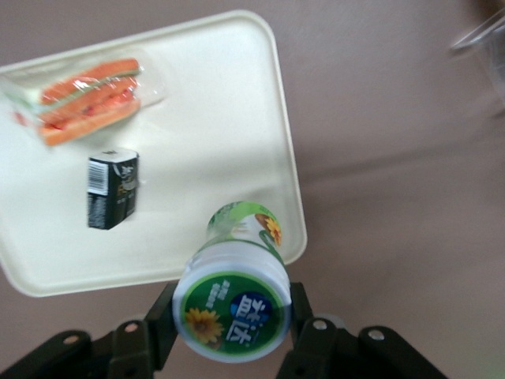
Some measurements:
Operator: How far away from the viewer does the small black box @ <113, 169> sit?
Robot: 289 mm
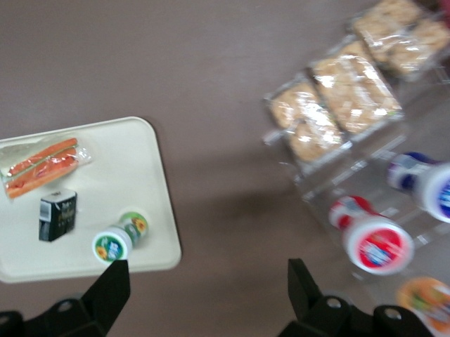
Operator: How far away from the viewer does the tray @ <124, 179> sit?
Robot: 454 mm
